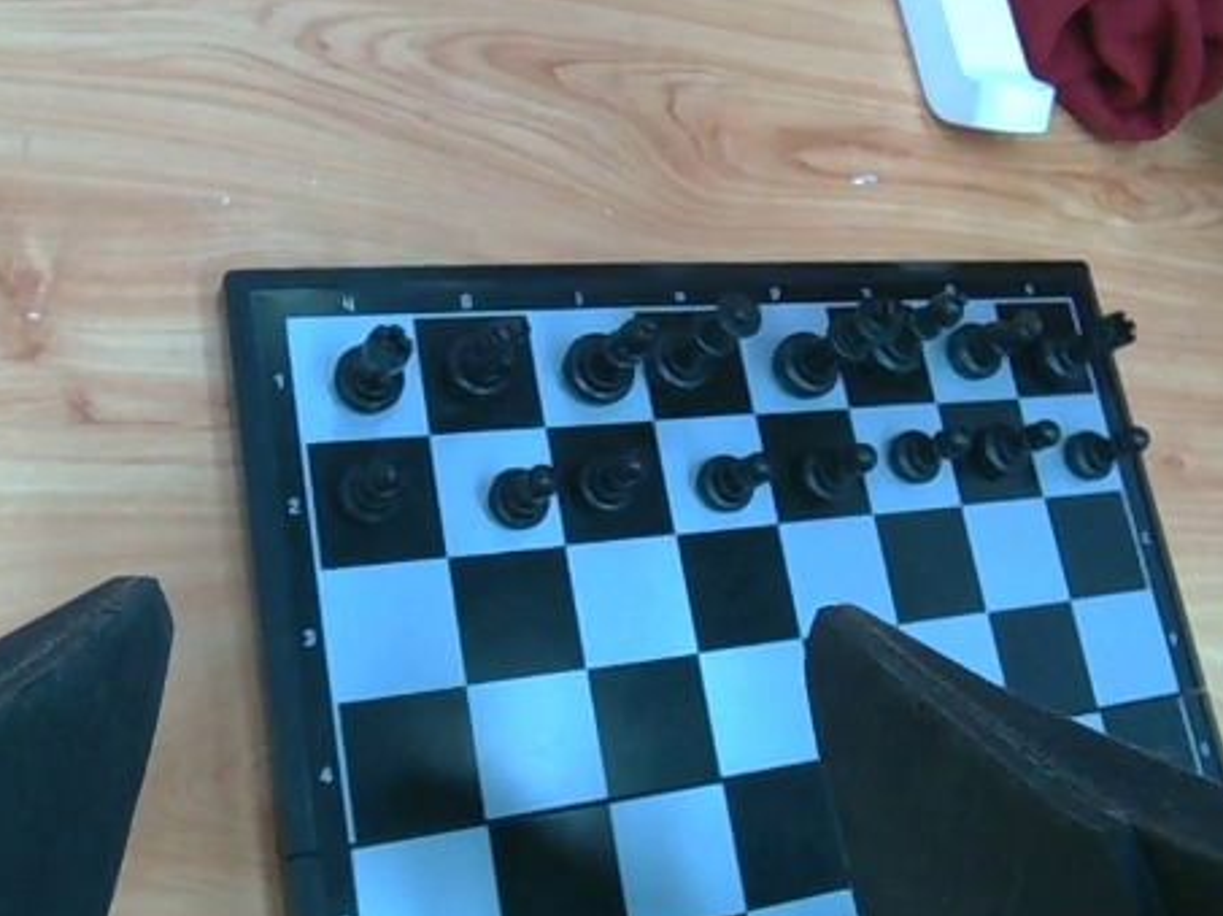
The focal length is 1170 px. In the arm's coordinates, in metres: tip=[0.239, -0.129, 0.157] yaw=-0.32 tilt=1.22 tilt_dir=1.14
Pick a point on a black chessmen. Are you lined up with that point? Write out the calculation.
Black chessmen: pixel (368, 376)
Where the gripper would land, going straight down: (312, 730)
Error right in the image ≈ 0.006 m
Error up in the image ≈ 0.082 m
Image right, in the arm's axes = (cos(yaw), sin(yaw)) = (cos(-0.32), sin(-0.32)) = (0.949, -0.315)
Image up, in the arm's axes = (-sin(yaw), cos(yaw)) = (0.315, 0.949)
Move = error right · image right + error up · image up = 0.006 · (0.949, -0.315) + 0.082 · (0.315, 0.949) = (0.032, 0.076) m
New position = tip + move = (0.239, -0.129) + (0.032, 0.076) = (0.271, -0.053) m
Distance to move = √(0.032² + 0.076²) = 0.082 m
Lined up (within 0.02 m)? 0.082 ≥ 0.02, so no
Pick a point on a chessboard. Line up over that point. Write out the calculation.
Chessboard: pixel (598, 463)
Where the gripper would land, going straight down: (312, 730)
Error right in the image ≈ 0.066 m
Error up in the image ≈ 0.069 m
Image right, in the arm's axes = (cos(yaw), sin(yaw)) = (cos(-0.32), sin(-0.32)) = (0.949, -0.315)
Image up, in the arm's axes = (-sin(yaw), cos(yaw)) = (0.315, 0.949)
Move = error right · image right + error up · image up = 0.066 · (0.949, -0.315) + 0.069 · (0.315, 0.949) = (0.084, 0.045) m
New position = tip + move = (0.239, -0.129) + (0.084, 0.045) = (0.323, -0.084) m
Distance to move = √(0.084² + 0.045²) = 0.095 m
Lined up already (within 0.02 m)? 0.095 ≥ 0.02, so no
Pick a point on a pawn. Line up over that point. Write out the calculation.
Pawn: pixel (732, 476)
Where the gripper would land, going straight down: (312, 730)
Error right in the image ≈ 0.104 m
Error up in the image ≈ 0.070 m
Image right, in the arm's axes = (cos(yaw), sin(yaw)) = (cos(-0.32), sin(-0.32)) = (0.949, -0.315)
Image up, in the arm's axes = (-sin(yaw), cos(yaw)) = (0.315, 0.949)
Move = error right · image right + error up · image up = 0.104 · (0.949, -0.315) + 0.070 · (0.315, 0.949) = (0.121, 0.034) m
New position = tip + move = (0.239, -0.129) + (0.121, 0.034) = (0.360, -0.095) m
Distance to move = √(0.121² + 0.034²) = 0.126 m
Lined up already (within 0.02 m)? 0.126 ≥ 0.02, so no
